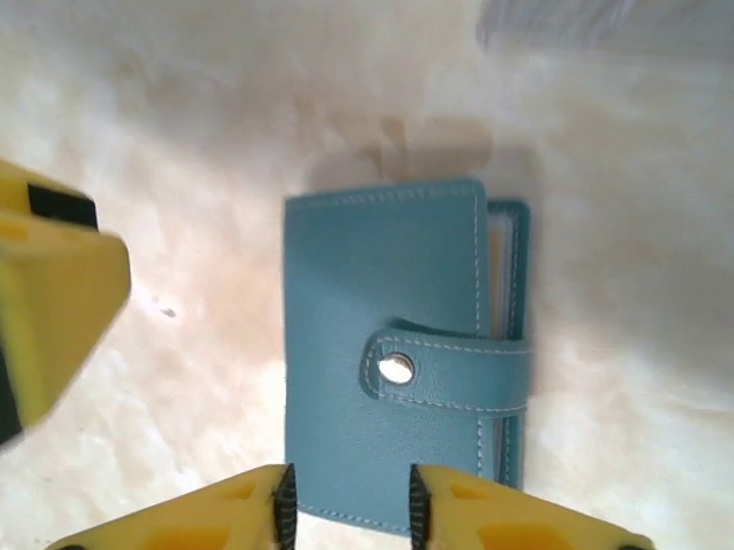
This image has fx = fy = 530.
Q: Depth to the bench at column 189, row 125, please. [millimeters] Number only.
A: 217
Q: If I'm looking through this camera, how far away is the snapped-shut card holder at column 391, row 353, in millimeters? Number only.
A: 150
Q: What is the distance between the camera and the strap at column 451, row 373, in millimeters? Number only.
A: 146
